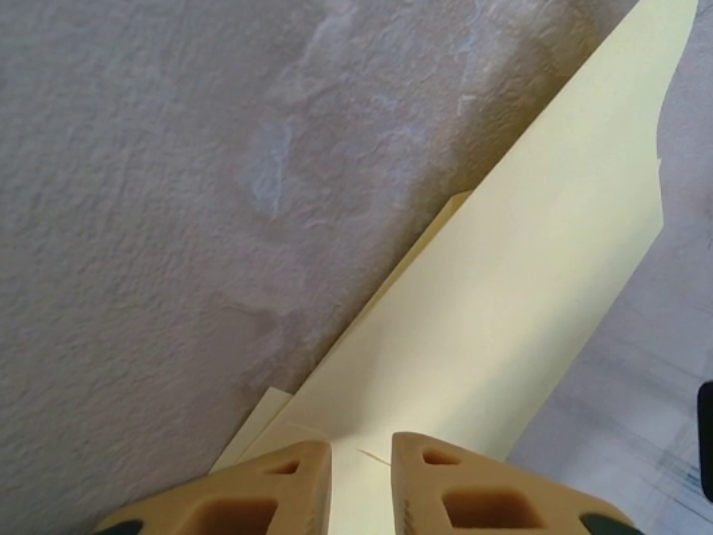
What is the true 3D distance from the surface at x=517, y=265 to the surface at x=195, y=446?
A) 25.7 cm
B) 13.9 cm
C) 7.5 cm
C) 7.5 cm
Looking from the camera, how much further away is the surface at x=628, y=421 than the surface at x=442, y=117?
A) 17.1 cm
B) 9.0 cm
A) 17.1 cm
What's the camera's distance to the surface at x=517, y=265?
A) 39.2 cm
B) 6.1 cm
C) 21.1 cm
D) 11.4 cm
D) 11.4 cm
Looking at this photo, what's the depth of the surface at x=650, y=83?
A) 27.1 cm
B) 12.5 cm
B) 12.5 cm
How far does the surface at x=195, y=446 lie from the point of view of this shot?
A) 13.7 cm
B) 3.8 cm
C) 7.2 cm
C) 7.2 cm
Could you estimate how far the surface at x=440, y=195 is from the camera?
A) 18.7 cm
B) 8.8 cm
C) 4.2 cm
B) 8.8 cm
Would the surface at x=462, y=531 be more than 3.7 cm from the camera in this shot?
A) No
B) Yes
B) Yes
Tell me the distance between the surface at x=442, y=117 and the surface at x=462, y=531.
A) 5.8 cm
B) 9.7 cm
A) 5.8 cm
